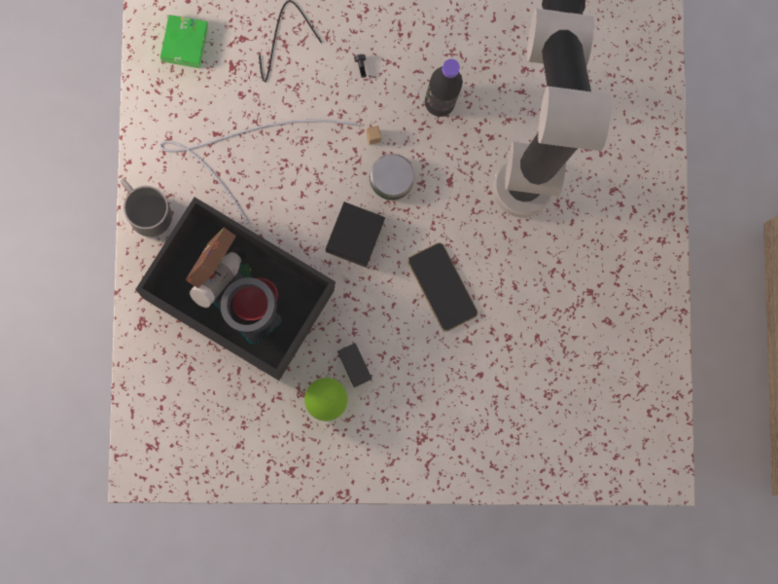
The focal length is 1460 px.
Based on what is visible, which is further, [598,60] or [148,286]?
[598,60]

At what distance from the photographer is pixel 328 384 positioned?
105.45 inches

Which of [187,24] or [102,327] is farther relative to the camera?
[102,327]

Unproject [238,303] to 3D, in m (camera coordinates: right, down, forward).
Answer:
(-0.277, 0.021, 2.700)

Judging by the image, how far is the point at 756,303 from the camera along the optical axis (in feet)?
11.516

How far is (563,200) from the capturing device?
9.252ft

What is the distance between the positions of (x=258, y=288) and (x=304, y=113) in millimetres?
362

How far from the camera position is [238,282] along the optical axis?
104.42 inches

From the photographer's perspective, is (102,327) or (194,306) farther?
(102,327)

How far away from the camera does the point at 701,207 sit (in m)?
3.536

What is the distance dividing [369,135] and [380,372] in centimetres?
44.9

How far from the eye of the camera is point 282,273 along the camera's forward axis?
276.8 cm

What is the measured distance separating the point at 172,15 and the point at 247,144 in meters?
0.294

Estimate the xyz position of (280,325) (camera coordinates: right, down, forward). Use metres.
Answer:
(-0.204, 0.063, 2.754)

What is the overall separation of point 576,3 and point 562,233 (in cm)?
51.9

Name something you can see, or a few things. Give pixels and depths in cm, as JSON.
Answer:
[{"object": "block", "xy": [354, 365], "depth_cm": 273.4}]

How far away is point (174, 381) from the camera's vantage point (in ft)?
8.963

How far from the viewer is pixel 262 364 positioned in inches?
103.34
